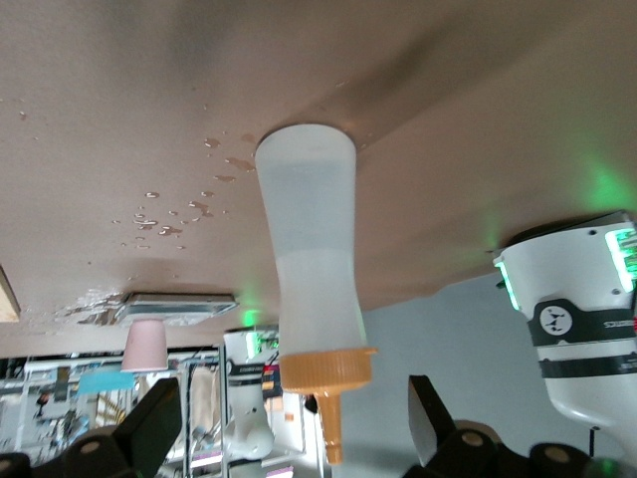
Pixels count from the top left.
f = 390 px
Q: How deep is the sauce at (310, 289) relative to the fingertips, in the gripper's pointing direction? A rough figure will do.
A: Approximately 0.06 meters.
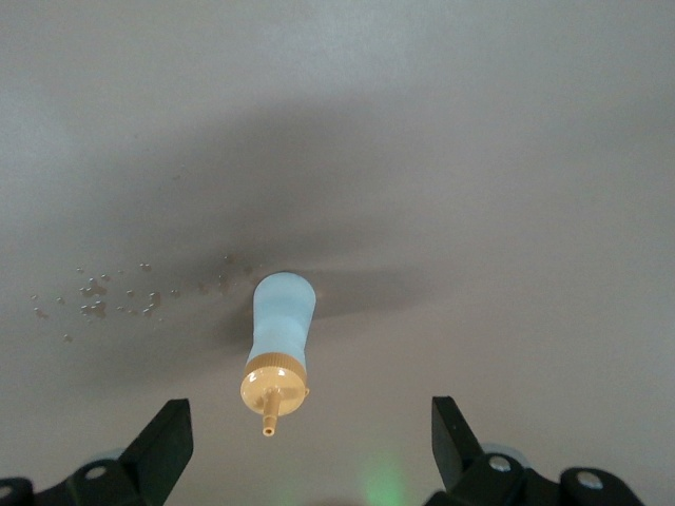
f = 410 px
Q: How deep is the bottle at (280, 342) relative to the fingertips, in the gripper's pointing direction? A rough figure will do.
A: Approximately 0.19 meters.
